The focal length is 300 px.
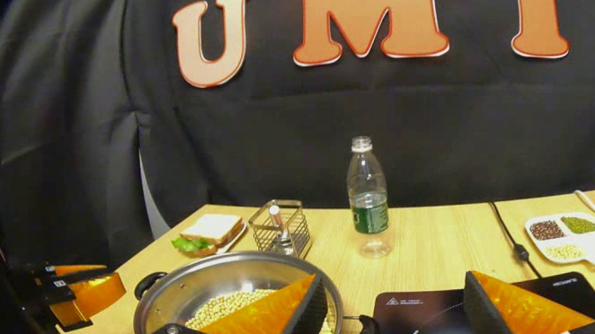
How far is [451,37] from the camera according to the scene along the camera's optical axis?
0.541 m

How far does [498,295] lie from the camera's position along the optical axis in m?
0.093

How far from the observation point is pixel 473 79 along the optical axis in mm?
562

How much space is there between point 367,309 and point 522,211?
42.7cm

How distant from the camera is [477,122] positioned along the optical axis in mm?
598

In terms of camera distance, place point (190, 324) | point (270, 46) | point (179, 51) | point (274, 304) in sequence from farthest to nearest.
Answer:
point (179, 51) > point (270, 46) > point (190, 324) > point (274, 304)

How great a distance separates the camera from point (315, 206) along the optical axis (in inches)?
33.77

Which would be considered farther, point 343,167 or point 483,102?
point 343,167

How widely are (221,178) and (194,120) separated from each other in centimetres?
22.8

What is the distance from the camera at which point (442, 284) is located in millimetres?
372

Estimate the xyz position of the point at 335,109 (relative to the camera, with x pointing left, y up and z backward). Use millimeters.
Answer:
(-94, 167, -714)

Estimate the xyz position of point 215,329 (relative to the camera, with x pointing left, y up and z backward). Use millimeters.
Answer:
(40, -73, -97)

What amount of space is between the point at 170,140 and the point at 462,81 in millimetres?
968

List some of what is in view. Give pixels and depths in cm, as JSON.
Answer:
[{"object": "divided dish", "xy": [572, 236], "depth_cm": 32.1}, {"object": "pot", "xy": [208, 285], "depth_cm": 41.1}]

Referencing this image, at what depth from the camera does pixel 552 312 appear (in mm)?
64

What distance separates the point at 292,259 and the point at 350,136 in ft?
1.425

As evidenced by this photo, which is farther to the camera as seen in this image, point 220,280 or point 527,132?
point 527,132

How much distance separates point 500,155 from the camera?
606mm
